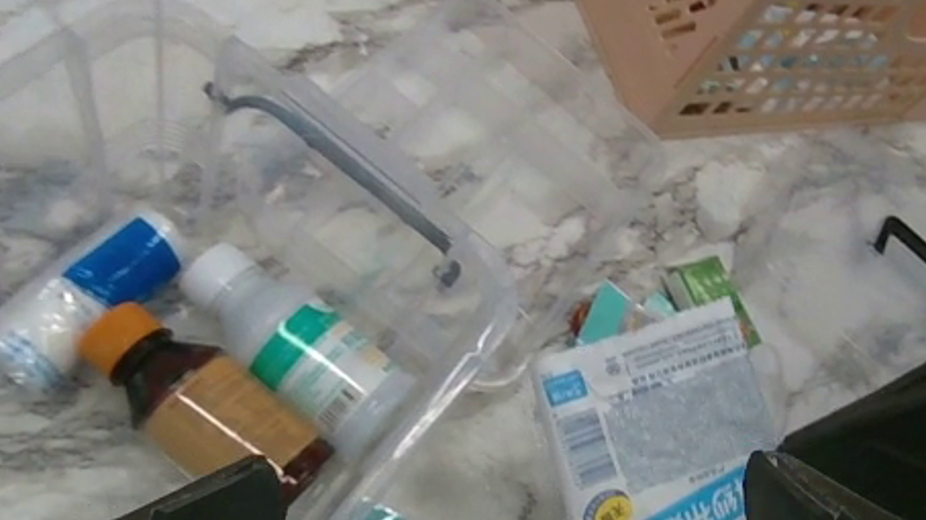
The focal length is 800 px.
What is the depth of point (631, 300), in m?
0.43
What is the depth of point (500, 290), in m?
0.27
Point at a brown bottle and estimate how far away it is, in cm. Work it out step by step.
Location: (200, 406)
Opposite edges: (97, 322), (301, 492)
Apparent span = √((301 − 97)² + (492 − 322)²) = 266 px
Actual span ≈ 9.9 cm
Depth = focal length × actual span ÷ apparent span = 800 × 9.9 ÷ 266 = 29.8 cm
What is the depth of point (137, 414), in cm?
29.4
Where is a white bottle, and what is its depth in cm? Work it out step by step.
Location: (294, 341)
Opposite edges: (198, 259), (385, 423)
Apparent span = √((385 − 198)² + (423 − 259)²) = 249 px
Actual span ≈ 10.0 cm
Depth = focal length × actual span ÷ apparent span = 800 × 10.0 ÷ 249 = 32.1 cm
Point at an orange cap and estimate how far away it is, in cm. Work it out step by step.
Location: (127, 321)
Opposite edges: (88, 362), (146, 308)
Apparent span = √((146 − 88)² + (362 − 308)²) = 79 px
Actual span ≈ 2.9 cm
Depth = focal length × actual span ÷ apparent span = 800 × 2.9 ÷ 79 = 29.4 cm
